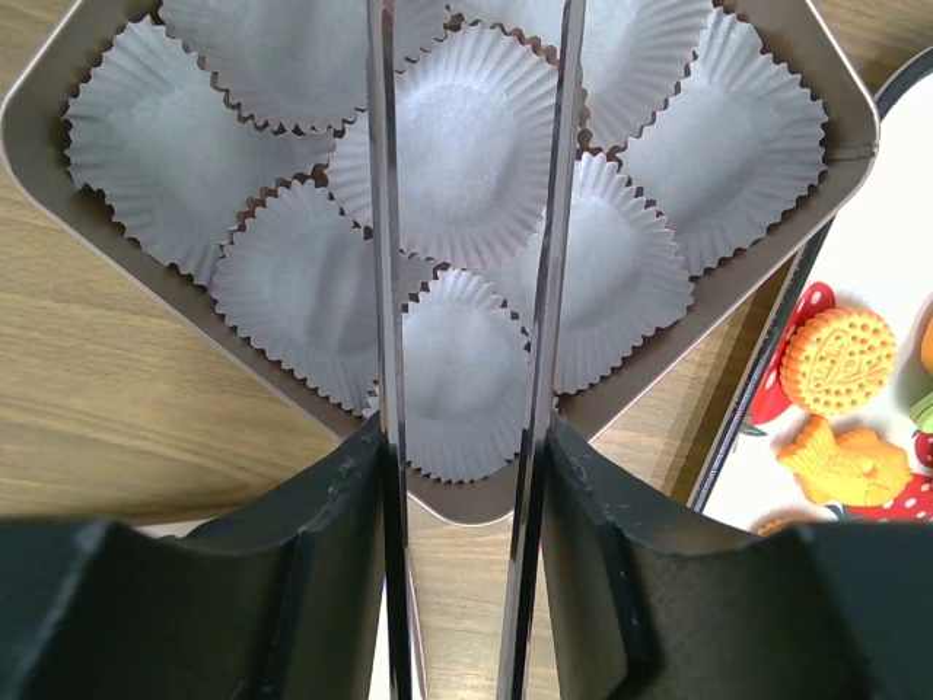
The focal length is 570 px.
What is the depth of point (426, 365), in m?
0.216
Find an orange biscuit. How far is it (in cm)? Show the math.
Location: (840, 356)
Opposite edges: (795, 403), (881, 318)
Size in pixels = √((881 - 795)² + (403 - 318)²) = 121 px
Real size ≈ 4.8 cm
Distance = focal length × real size / size in pixels = 570 × 4.8 / 121 = 22.6 cm
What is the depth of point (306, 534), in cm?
7.3
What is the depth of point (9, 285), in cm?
20.5
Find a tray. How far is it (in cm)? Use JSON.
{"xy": [34, 139], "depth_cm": 15.2}
